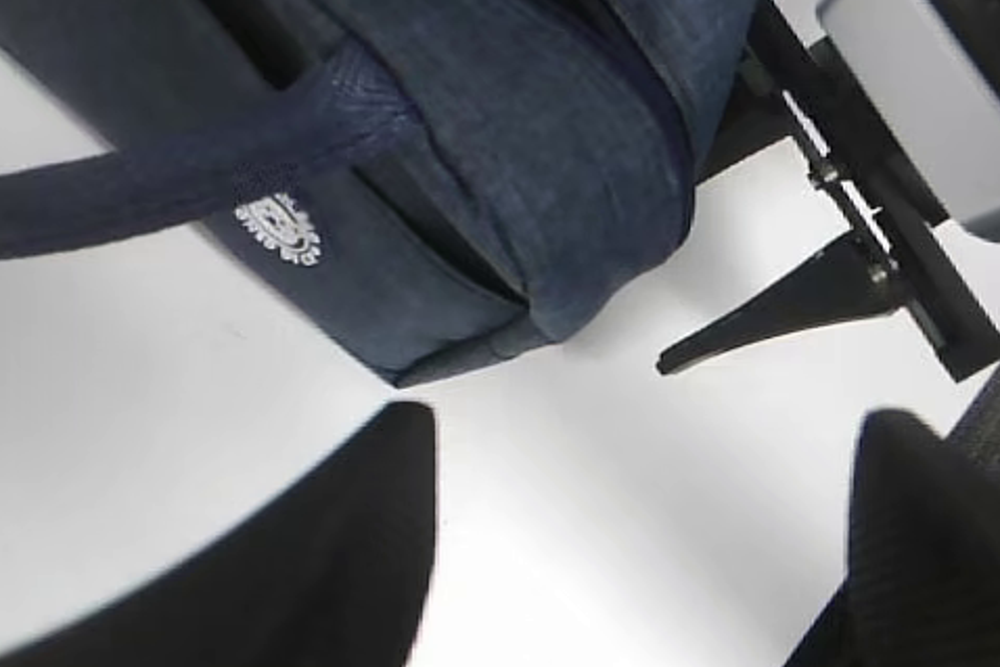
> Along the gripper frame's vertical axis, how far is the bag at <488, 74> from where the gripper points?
Up by 3.4 cm
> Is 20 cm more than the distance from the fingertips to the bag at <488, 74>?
Yes
